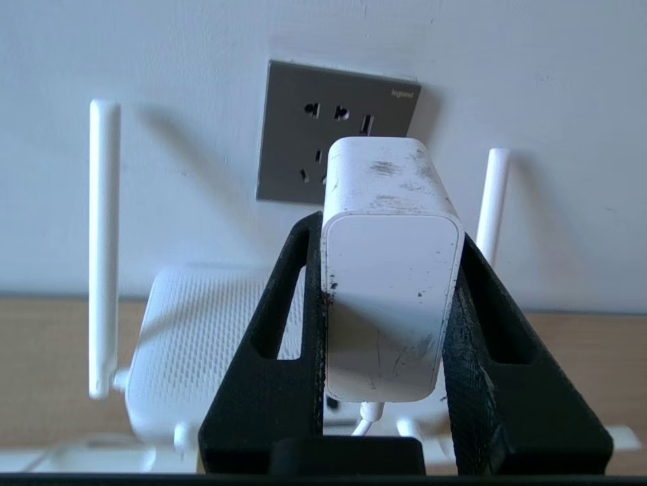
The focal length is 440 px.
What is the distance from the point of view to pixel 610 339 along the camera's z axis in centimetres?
37.7

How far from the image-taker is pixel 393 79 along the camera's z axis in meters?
0.26

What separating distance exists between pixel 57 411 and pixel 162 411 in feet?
0.24

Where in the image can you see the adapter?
[389,270]

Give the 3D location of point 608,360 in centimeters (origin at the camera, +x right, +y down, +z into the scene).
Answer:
(24.4, 10.0, 35.9)

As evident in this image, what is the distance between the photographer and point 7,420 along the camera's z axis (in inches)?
10.55

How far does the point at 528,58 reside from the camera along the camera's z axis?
27.3cm

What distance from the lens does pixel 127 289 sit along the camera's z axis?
338mm

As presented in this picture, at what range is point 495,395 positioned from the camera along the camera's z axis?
0.07 m

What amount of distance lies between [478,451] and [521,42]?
0.877ft

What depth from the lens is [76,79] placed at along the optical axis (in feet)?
0.80

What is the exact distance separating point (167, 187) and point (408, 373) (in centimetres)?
22.8

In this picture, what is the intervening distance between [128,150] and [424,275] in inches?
9.17

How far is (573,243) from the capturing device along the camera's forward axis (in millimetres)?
378

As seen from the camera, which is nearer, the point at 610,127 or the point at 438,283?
the point at 438,283

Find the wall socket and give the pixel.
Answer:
[340, 131]

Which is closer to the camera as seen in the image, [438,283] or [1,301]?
[438,283]

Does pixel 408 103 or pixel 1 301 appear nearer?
pixel 408 103

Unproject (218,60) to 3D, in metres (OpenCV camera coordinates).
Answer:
(-0.058, -0.101, 0.244)
